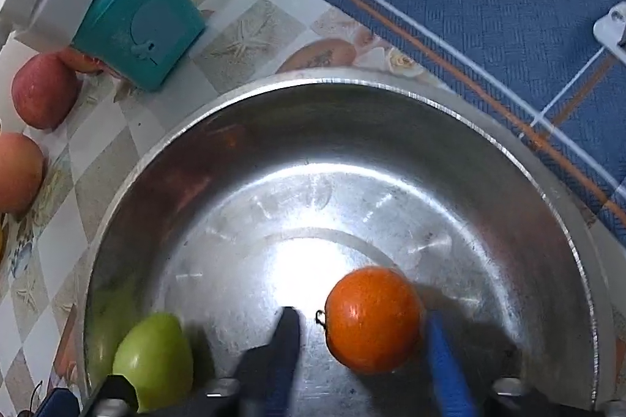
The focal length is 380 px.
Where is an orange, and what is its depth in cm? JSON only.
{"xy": [372, 309], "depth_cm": 11.2}
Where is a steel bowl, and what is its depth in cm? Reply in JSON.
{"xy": [301, 180], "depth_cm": 17.3}
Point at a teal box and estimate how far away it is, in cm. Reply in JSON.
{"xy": [141, 19], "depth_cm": 18.5}
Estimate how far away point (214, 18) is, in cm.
23.8
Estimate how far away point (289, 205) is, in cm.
17.2
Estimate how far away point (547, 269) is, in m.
0.12
